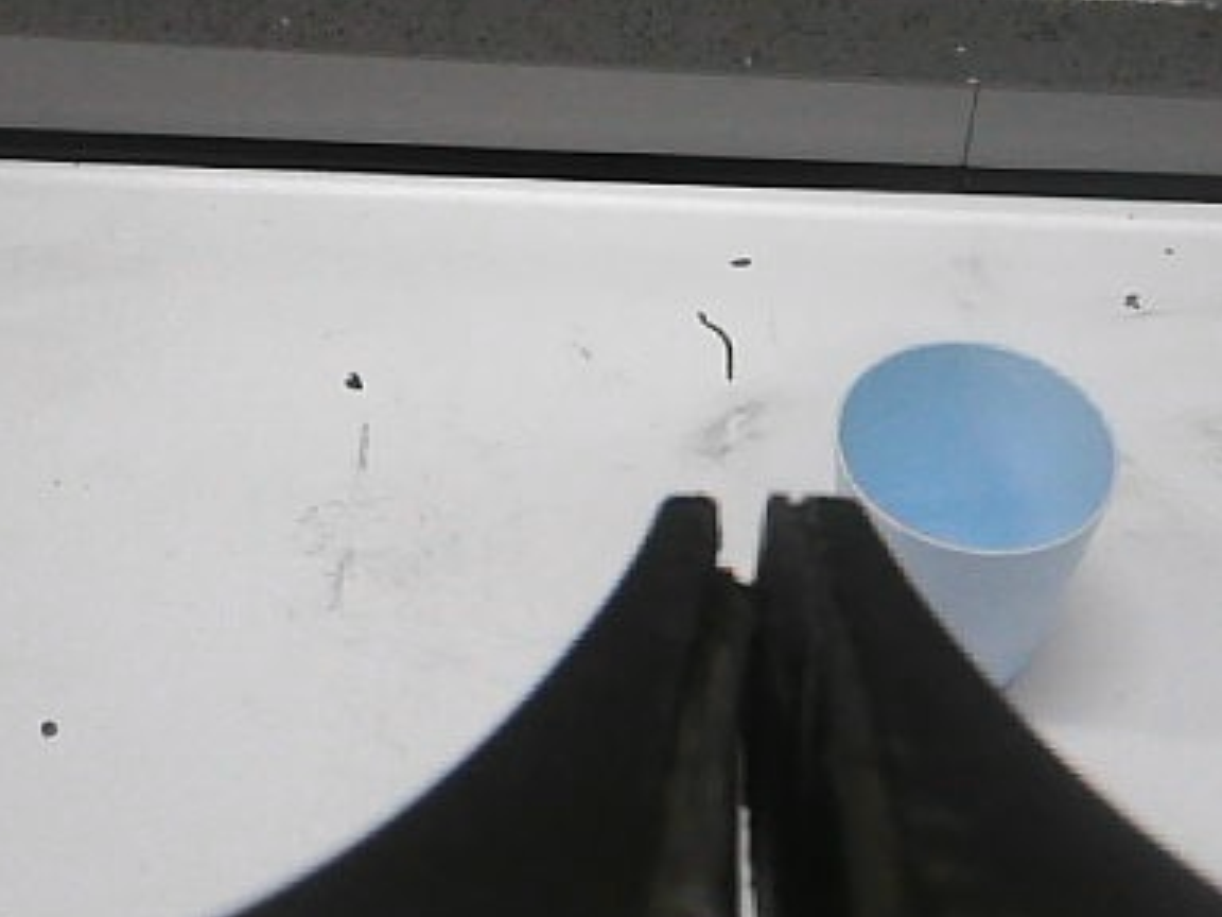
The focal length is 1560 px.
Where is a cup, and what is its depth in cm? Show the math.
Location: (978, 456)
Opposite edges: (898, 354), (1067, 578)
Size in the image = √((1067 - 898)² + (578 - 354)²) = 281 px
Actual size ≈ 7.7 cm
Distance from the camera = focal length × actual size / size in the image = 1560 × 7.7 / 281 = 42.7 cm
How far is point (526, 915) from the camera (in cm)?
6.5
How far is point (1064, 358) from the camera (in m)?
0.560
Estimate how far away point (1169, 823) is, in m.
0.426
